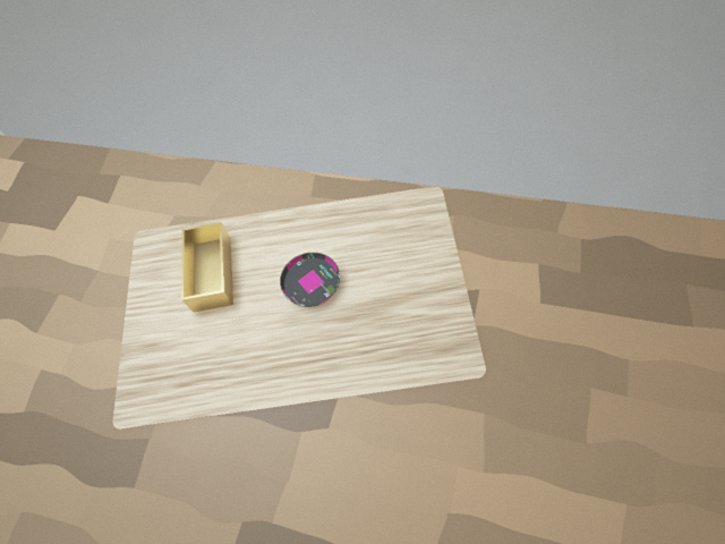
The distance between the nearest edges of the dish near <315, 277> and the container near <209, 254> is 71 mm.
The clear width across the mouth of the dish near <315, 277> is 83 mm.
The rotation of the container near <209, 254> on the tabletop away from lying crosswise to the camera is 81°.
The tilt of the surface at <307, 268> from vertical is 90°.
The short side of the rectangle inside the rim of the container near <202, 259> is 52 mm.
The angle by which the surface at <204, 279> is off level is 0°.
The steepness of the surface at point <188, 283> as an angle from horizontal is 88°.
